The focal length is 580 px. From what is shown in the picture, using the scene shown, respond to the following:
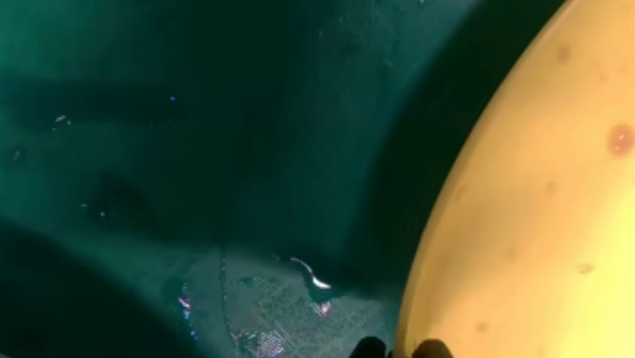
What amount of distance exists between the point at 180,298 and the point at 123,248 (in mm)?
13

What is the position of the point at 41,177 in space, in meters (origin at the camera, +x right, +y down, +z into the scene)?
(-0.044, 0.000, 0.101)

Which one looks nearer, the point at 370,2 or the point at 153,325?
the point at 370,2

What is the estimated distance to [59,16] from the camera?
92 mm

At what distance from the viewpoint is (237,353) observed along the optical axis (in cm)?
11.3

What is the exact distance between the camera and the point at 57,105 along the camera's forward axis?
0.318 feet

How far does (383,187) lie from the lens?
0.101 meters

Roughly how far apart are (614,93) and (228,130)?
0.214 ft

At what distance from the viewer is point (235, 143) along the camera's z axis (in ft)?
0.324

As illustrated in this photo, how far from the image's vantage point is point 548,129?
9.3 cm

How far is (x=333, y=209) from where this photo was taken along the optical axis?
103 millimetres

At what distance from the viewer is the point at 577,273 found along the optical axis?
0.339 feet

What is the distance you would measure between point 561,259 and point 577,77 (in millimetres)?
34

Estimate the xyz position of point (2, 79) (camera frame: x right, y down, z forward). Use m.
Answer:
(-0.048, -0.015, 0.096)

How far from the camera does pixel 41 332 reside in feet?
0.366

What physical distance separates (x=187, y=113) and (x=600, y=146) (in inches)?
2.76

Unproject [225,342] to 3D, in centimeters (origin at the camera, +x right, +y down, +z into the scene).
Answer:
(-1.7, 3.1, 11.3)
